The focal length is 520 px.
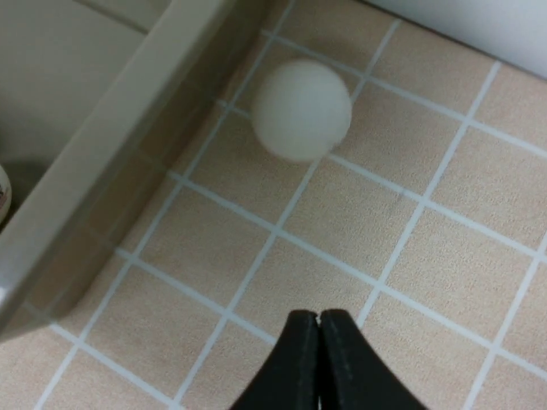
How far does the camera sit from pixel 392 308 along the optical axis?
7.62 inches

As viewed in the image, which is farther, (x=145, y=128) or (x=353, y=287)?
(x=353, y=287)

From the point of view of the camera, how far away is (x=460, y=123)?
0.209 m

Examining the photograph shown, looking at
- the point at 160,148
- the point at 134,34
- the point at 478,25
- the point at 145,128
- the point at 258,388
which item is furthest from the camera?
the point at 134,34

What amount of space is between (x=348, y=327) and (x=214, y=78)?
131mm

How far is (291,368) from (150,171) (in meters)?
0.125

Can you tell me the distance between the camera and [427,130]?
0.210m

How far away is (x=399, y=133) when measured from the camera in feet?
0.694

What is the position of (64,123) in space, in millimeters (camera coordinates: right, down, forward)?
(-92, -36, 236)

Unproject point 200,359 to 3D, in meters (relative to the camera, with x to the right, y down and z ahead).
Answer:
(-0.028, 0.060, 0.200)

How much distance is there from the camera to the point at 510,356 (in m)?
0.183

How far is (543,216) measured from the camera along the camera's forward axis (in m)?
0.194

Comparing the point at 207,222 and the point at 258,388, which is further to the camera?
the point at 207,222

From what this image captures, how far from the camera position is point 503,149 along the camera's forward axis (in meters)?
0.203

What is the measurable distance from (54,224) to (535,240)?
16.5 cm

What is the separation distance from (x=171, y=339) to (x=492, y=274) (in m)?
0.126

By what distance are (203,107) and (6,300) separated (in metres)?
0.115

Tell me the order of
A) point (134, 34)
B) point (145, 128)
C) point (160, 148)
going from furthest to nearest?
point (134, 34), point (160, 148), point (145, 128)

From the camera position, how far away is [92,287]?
215mm

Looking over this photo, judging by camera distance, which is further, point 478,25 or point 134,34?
point 134,34

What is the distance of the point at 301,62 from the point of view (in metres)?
0.224

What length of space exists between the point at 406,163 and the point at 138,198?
107 mm

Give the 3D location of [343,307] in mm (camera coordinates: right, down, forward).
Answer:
(27, 39, 197)
